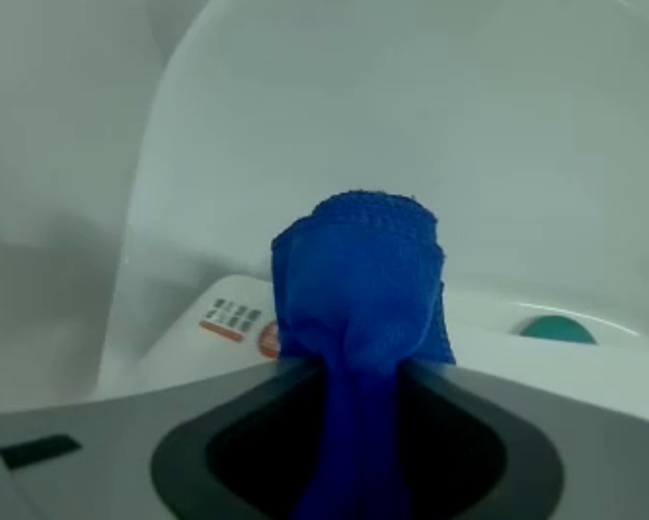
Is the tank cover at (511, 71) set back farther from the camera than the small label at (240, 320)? no
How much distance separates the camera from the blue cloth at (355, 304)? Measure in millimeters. 103 mm
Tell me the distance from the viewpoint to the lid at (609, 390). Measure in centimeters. 9.7 cm
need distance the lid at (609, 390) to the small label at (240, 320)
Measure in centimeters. 18.5 cm
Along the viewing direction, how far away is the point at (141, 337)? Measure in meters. 0.174 m
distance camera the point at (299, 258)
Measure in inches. 4.4 in
